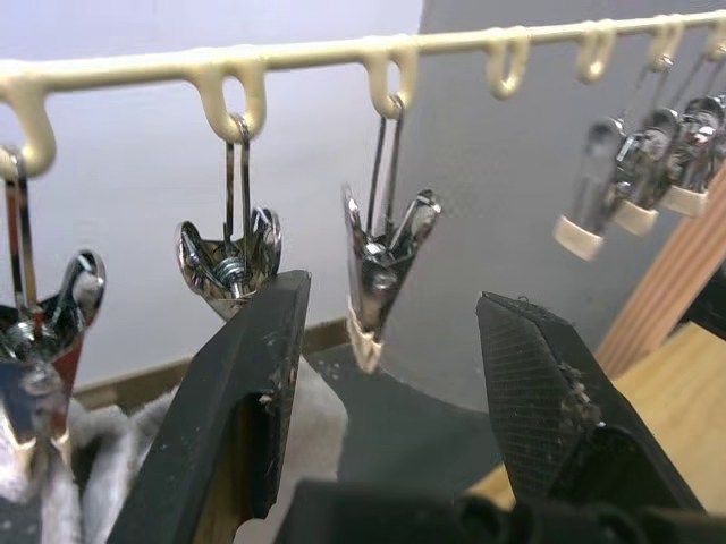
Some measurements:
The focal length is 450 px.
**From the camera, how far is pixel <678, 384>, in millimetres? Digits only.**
380

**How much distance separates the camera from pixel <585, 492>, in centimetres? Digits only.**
6.6

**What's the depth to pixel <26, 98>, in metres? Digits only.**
0.093

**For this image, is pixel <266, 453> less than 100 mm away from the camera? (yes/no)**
yes

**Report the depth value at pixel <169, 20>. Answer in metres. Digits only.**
0.539

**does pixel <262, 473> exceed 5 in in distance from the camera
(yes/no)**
no

